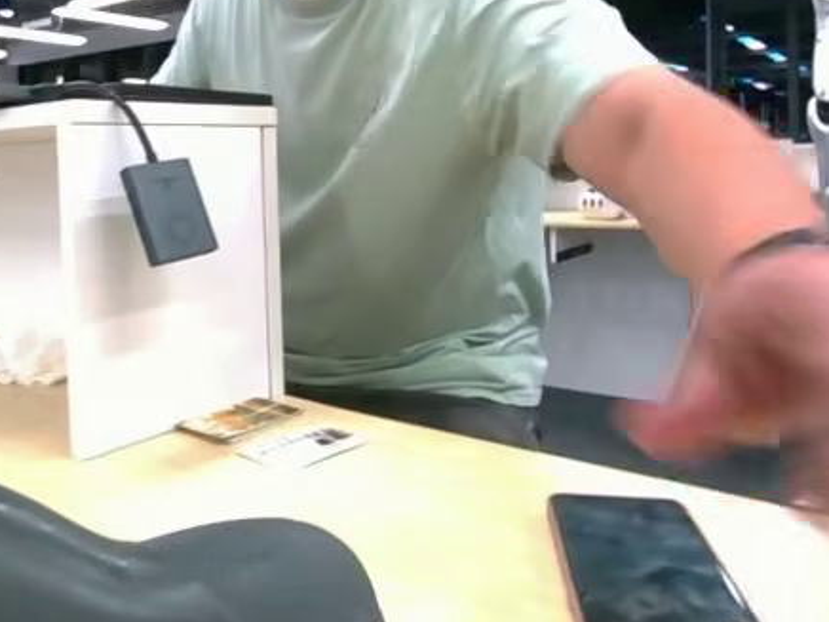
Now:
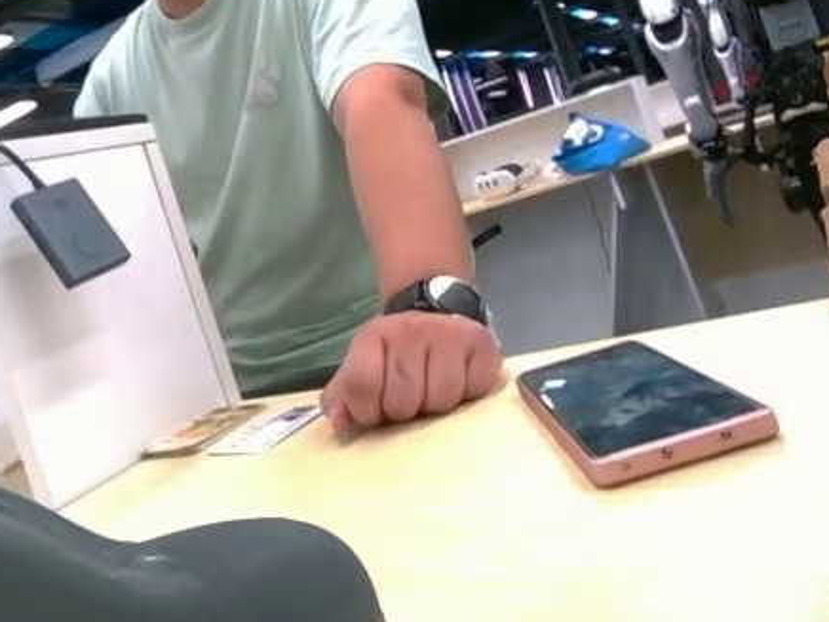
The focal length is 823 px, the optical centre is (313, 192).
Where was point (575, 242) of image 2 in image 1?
[663, 284]
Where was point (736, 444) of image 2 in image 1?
out of view
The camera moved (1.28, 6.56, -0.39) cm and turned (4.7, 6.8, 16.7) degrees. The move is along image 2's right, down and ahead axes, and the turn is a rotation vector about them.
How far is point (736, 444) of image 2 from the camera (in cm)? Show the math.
Same point in image 1: out of view, so can't triangulate
Depth by eye ≈ 30.2 cm
